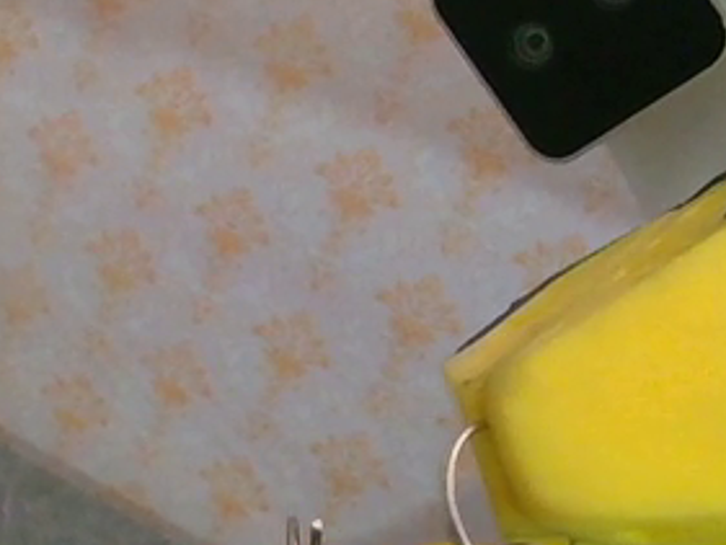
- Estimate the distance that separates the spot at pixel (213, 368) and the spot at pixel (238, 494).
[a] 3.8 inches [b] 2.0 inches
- a
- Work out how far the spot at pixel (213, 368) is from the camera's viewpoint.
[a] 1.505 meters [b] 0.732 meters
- b
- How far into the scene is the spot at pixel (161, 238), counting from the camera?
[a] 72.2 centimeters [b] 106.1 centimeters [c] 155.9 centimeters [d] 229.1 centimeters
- a
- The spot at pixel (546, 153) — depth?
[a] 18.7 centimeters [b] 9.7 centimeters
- a
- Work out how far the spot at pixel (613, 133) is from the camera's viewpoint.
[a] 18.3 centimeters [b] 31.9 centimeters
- a
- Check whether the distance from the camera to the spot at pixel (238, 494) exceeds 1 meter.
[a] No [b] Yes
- a
